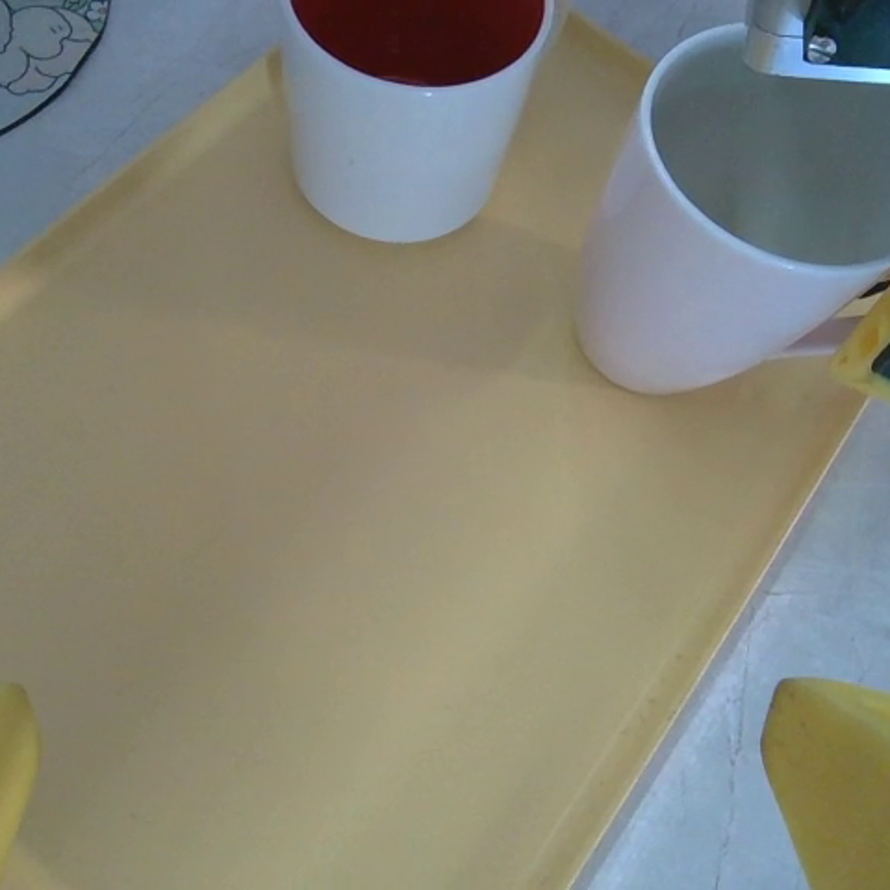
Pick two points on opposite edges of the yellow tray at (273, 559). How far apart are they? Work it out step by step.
Physical size: about 27.8 cm
Edges: (85, 202), (595, 840)
Size in pixels = sqrt((595 - 85)^2 + (840 - 202)^2) = 817 px
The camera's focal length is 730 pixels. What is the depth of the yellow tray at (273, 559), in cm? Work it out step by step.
Distance = focal length * physical size / size in pixels = 730 * 27.8 / 817 = 24.8 cm
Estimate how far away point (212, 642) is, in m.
0.229
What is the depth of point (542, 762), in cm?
22.5
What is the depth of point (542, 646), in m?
0.237
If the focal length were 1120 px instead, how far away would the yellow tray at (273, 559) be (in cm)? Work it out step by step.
Distance = focal length * physical size / size in pixels = 1120 * 27.8 / 817 = 38.1 cm
